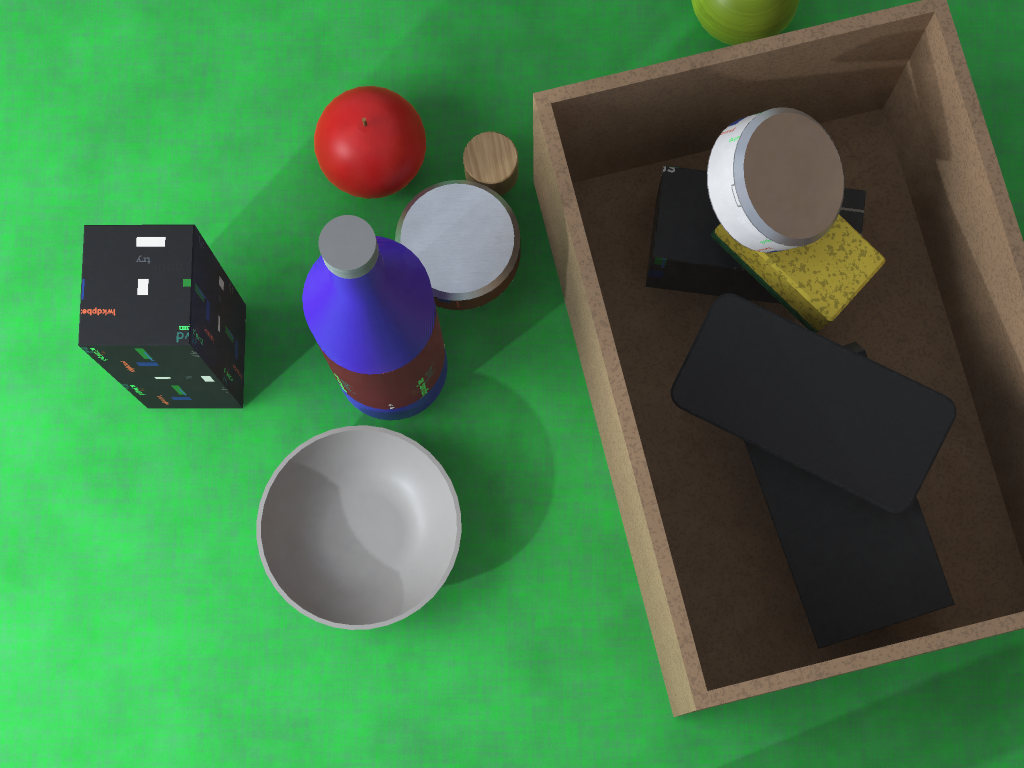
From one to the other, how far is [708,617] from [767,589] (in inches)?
1.72

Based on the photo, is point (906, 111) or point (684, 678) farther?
point (906, 111)

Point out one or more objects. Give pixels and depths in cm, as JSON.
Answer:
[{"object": "cylinder", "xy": [491, 161], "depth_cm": 122.7}, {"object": "box", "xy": [162, 316], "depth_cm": 104.1}]

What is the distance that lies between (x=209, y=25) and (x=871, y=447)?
560mm

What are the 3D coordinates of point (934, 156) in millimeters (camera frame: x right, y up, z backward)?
(275, 148, -1171)

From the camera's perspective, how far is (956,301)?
1.201 meters

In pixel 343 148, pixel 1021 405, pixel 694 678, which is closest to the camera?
pixel 694 678

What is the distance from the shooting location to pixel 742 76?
1.127 metres

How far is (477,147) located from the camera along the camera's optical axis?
1230mm

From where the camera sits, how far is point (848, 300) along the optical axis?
44.19 inches

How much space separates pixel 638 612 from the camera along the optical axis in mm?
1195

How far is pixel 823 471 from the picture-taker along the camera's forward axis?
1090 millimetres

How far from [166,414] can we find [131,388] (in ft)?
0.230

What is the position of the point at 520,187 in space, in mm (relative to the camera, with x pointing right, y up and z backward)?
(6, 137, -1257)

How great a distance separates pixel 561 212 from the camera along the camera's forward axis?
1096 millimetres

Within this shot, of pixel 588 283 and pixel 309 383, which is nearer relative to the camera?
pixel 588 283

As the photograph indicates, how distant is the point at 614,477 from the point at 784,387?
146 millimetres

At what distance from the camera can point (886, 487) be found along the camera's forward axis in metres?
1.084
